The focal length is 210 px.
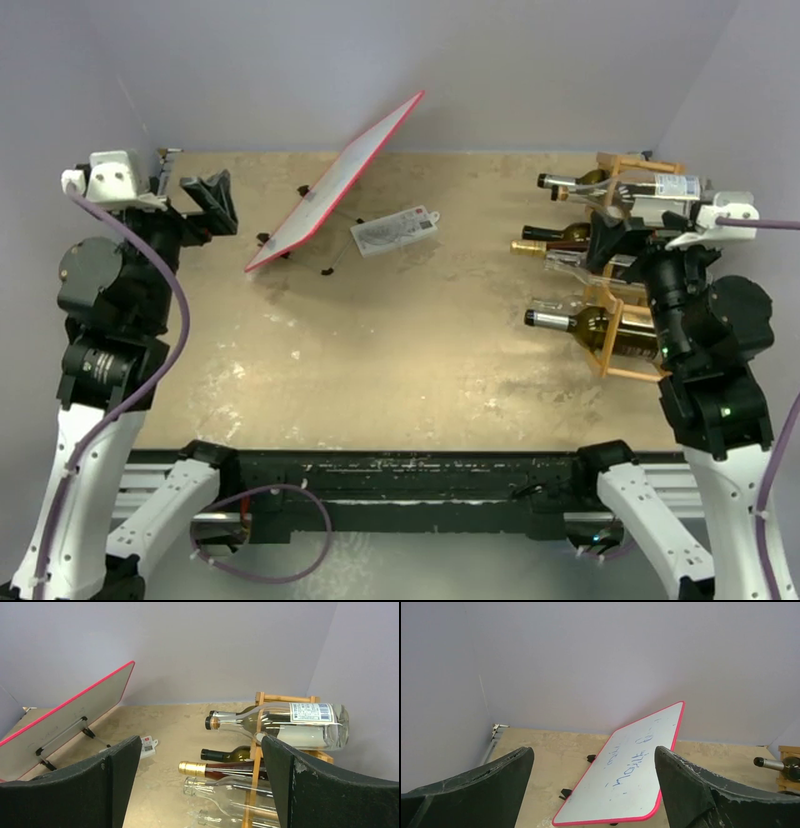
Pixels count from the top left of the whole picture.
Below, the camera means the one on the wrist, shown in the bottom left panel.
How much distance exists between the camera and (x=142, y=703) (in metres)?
0.825

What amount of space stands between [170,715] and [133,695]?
171 mm

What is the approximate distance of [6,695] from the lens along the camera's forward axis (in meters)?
0.829

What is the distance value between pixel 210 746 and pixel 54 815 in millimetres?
593

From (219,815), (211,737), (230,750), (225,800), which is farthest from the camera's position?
(211,737)

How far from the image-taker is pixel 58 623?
0.607 m

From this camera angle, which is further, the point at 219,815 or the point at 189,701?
the point at 189,701

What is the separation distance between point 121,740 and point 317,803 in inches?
27.83

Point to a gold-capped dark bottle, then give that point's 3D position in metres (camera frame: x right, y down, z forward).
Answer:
(221,769), at (0.037, 0.104, 0.420)

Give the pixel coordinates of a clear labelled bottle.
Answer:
[301,723]

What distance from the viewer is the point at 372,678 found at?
16.77 inches

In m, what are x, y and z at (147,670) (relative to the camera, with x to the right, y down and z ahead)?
(-0.195, -0.166, 0.714)

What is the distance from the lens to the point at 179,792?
55.3cm

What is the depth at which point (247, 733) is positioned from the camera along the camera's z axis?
1.351 ft

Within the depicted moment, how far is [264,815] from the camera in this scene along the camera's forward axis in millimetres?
330

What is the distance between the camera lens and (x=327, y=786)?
7.2cm

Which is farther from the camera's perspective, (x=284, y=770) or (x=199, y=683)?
(x=199, y=683)

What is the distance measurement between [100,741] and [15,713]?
48.0 centimetres

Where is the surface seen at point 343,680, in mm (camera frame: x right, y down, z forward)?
(366, -98, 528)
